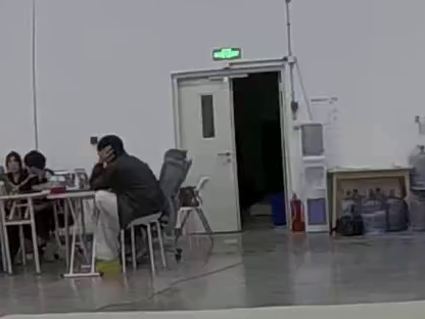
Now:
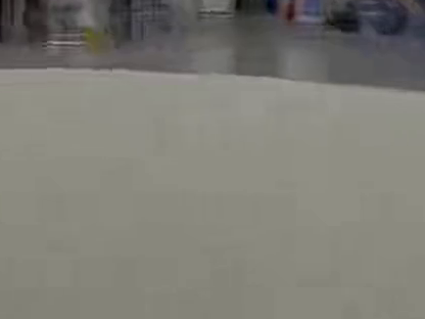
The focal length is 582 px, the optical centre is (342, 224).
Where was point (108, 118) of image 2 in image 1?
out of view
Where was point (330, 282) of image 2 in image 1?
out of view
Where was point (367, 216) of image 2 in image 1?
out of view
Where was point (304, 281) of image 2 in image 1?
out of view
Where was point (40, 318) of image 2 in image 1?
out of view
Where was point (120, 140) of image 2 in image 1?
out of view
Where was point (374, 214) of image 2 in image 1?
out of view
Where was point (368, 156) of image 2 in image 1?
out of view
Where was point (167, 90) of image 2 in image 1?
out of view
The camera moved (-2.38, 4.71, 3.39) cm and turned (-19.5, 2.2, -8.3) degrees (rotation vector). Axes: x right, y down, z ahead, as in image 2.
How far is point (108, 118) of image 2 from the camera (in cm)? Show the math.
Same point in image 1: out of view, so can't triangulate
Depth by eye: about 104.1 cm
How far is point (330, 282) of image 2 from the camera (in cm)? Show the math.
Same point in image 1: out of view, so can't triangulate
Depth by eye: about 59.8 cm
